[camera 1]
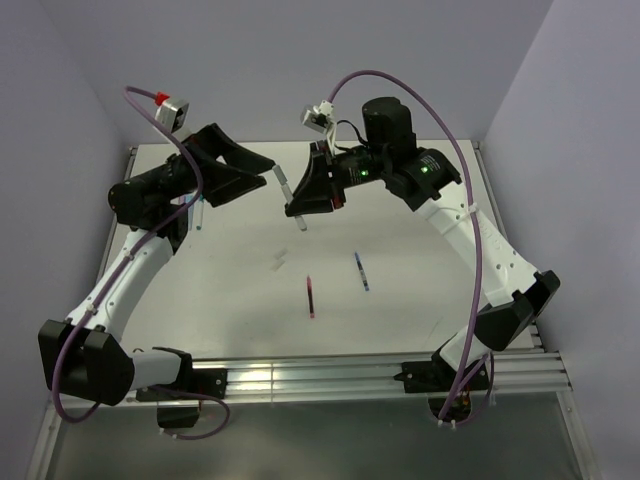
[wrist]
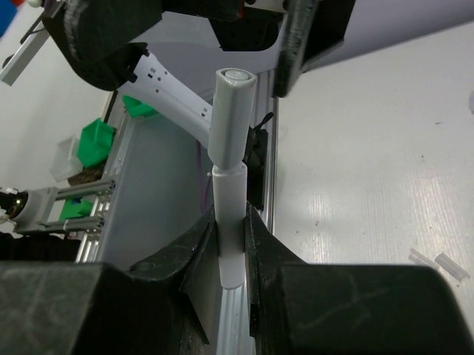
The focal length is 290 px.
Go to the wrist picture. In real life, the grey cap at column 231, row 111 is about three centimetres long.
